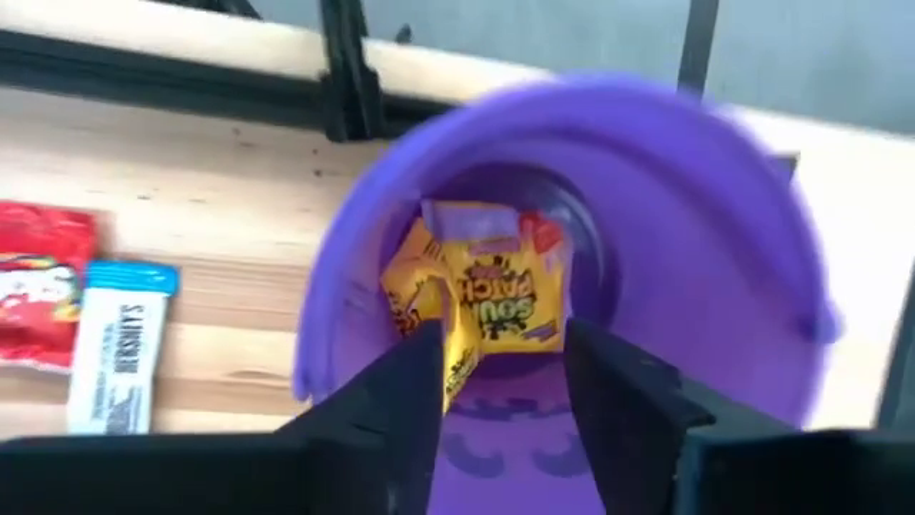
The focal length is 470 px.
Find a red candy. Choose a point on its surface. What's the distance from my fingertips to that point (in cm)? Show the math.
Where the fingertips would meet: pixel (511, 337), depth ~ 10.9 cm
Red candy: pixel (49, 235), depth ~ 19.9 cm
Ahead = object depth - fingertip depth = 19.9 - 10.9 = 9.0 cm
Right of the fingertips ~ -19.1 cm
Down from the fingertips ~ -2.8 cm
Distance = sqrt(ahead**2 + right**2 + down**2) = sqrt(9.0**2 + (-19.1)**2 + (-2.8)**2) = 21.3 cm
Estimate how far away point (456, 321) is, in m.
0.20
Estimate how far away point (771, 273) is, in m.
0.14
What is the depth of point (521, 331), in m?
0.22
